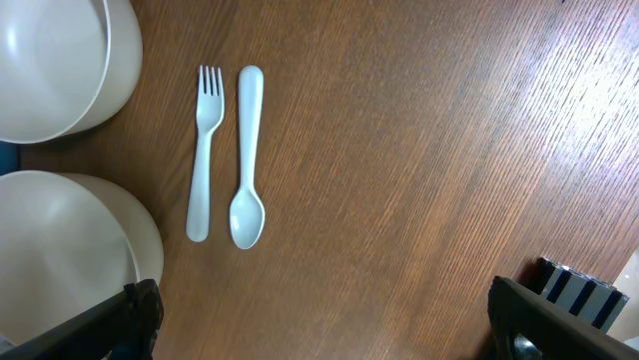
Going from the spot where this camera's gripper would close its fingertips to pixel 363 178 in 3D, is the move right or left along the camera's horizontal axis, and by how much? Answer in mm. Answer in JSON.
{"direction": "right", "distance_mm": 42}

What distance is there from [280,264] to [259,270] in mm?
22

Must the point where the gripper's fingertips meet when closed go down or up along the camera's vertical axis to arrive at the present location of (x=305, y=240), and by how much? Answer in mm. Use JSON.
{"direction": "down", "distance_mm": 22}

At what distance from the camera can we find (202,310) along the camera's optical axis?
0.327 m

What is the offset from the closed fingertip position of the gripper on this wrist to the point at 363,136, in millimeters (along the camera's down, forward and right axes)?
(-71, 185, 41)

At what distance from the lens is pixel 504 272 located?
28.2 centimetres

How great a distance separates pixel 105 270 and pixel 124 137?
0.463 feet

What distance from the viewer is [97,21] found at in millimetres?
292

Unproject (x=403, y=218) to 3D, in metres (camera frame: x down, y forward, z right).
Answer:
(0.035, 0.286, 0.077)

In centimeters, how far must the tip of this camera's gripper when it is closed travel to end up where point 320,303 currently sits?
23.0

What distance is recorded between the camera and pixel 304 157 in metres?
0.289

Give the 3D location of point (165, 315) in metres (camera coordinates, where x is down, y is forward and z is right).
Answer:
(0.142, 0.334, -0.157)

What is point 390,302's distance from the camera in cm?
30.0

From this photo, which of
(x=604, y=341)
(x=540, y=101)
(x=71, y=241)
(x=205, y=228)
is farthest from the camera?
(x=71, y=241)

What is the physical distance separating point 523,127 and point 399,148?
100 millimetres

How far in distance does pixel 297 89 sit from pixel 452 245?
0.193m

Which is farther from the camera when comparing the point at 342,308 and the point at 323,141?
the point at 342,308

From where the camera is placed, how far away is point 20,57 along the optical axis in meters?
0.296

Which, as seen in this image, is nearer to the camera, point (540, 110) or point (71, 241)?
point (540, 110)

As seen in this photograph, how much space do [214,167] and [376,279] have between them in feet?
0.599

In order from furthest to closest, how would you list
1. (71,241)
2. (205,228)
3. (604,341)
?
(71,241) → (205,228) → (604,341)

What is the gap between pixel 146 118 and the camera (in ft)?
0.994

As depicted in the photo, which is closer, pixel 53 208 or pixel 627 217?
pixel 627 217

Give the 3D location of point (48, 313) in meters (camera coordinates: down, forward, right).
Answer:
(0.130, 0.311, -0.260)

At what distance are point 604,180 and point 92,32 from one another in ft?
1.512

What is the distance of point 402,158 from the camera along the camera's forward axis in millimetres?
278

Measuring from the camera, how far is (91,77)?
0.300 metres
